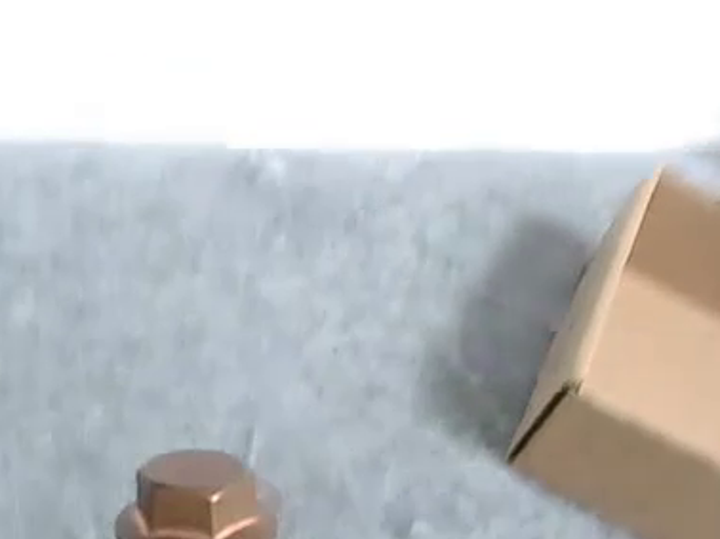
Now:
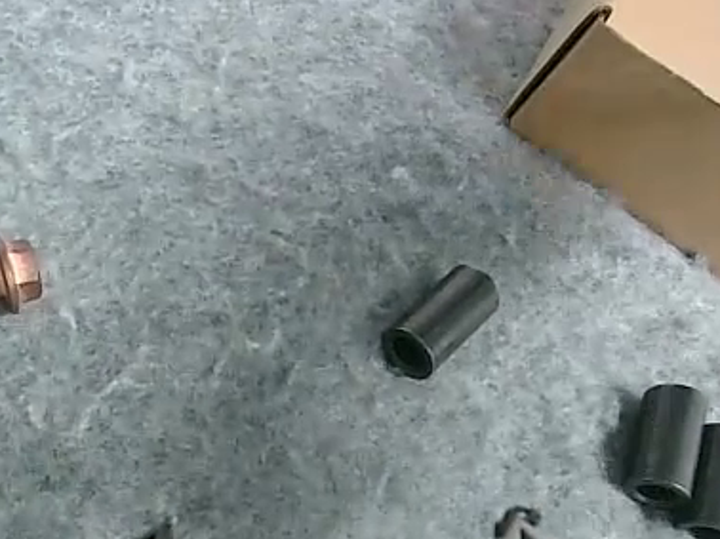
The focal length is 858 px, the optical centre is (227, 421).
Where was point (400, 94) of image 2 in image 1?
[412, 450]
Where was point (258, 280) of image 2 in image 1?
out of view
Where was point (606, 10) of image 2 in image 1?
[575, 384]
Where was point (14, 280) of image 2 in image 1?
out of view
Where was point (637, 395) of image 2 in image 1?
out of view
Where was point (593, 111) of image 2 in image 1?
[583, 459]
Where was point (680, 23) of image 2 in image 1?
[653, 357]
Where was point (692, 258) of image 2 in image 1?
out of view
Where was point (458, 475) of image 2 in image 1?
out of view
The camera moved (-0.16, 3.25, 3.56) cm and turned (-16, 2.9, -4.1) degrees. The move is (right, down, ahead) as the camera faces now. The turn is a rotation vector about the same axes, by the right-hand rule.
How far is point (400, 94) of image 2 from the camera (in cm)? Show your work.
Same point in image 1: (412, 450)
Lens distortion: small
Corrected for the turn = (412, 450) rotated by (16, -2.9, 4.1) degrees = (377, 219)
Parallax in y = 219 - 94 = 125 px
Pixels from centre = 219 - 421 = -202 px
Depth = (focal length * move down - pixels from centre * move ahead) / parallax = (858 * 3.25 - (-202) * 3.56) / 125 = (2788.5 - (-719.12)) / 125 = 3507.62 / 125 = 28.1 cm
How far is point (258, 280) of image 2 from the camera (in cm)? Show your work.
Same point in image 1: out of view, so can't triangulate
Depth by eye ~ 24.5 cm
